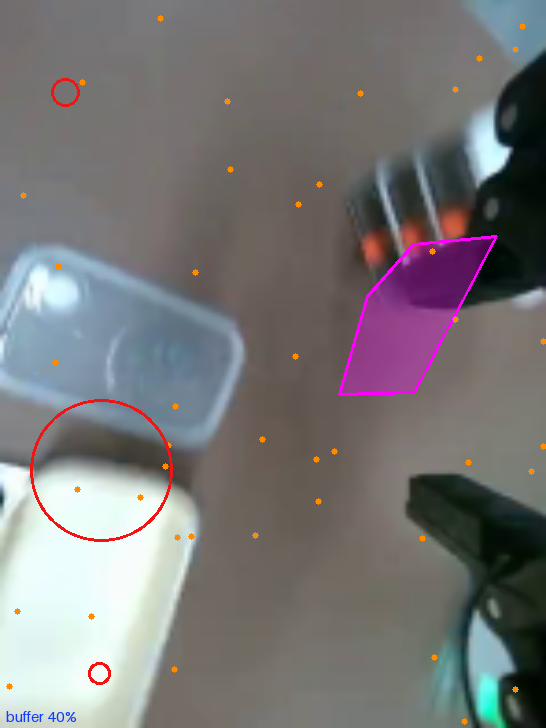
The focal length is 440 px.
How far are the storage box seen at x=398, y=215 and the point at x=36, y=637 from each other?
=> Approx. 440 mm.
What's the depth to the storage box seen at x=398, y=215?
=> Approx. 393 mm.
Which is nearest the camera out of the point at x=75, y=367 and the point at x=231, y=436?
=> The point at x=75, y=367.
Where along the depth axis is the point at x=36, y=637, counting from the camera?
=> Approx. 313 mm.
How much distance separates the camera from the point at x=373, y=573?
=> Approx. 494 mm.
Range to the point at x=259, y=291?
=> Approx. 411 mm.
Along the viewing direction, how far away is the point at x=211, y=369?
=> Approx. 395 mm.
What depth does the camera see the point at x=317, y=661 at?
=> Approx. 469 mm.
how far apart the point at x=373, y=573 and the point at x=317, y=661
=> Approx. 108 mm.
